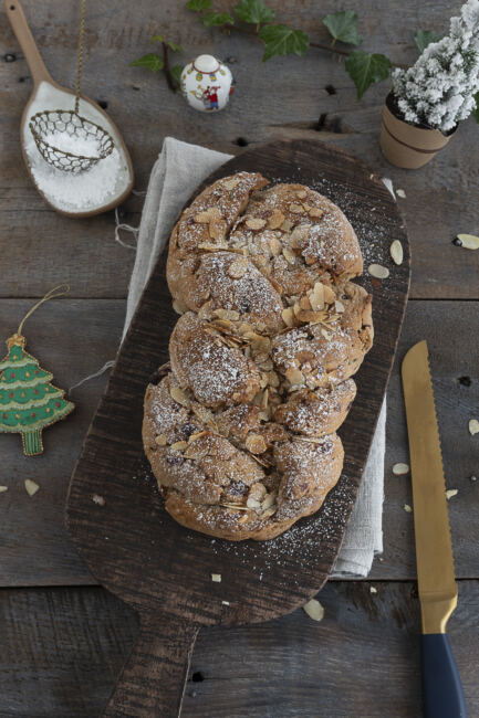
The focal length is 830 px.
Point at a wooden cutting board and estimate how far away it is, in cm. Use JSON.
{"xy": [137, 503], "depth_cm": 64.0}
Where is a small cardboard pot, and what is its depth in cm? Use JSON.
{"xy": [407, 140], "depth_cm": 70.3}
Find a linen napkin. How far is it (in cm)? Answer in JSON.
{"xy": [151, 243], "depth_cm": 71.2}
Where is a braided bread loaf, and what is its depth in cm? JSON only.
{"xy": [256, 358], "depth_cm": 59.8}
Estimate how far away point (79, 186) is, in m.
0.718
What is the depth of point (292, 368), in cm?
58.8
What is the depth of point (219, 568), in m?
0.630
